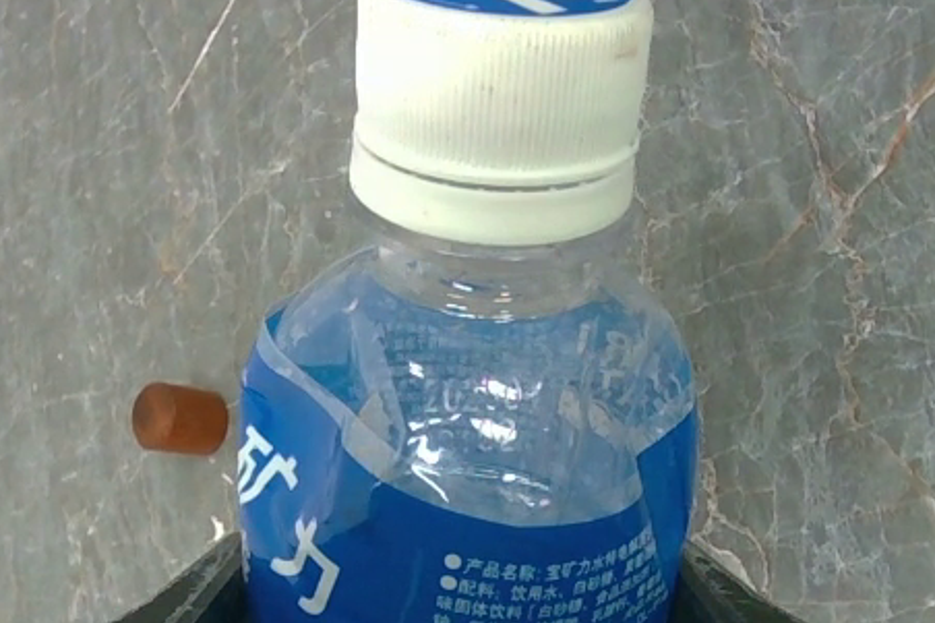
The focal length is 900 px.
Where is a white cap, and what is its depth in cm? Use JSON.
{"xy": [499, 42], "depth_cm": 7.8}
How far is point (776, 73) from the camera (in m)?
0.28
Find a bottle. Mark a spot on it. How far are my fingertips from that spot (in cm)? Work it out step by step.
Where the fingertips would meet: pixel (461, 555), depth ≈ 14.9 cm
Bottle: pixel (468, 472), depth ≈ 9.5 cm
Forward = object depth - fingertip depth = 9.5 - 14.9 = -5.4 cm
Right of the fingertips ≈ 0.1 cm
Down from the fingertips ≈ -1.5 cm
Straight-line distance = sqrt(forward^2 + right^2 + down^2) = sqrt((-5.4)^2 + 0.1^2 + (-1.5)^2) = 5.6 cm
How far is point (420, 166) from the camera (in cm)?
8.5
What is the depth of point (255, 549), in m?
0.12
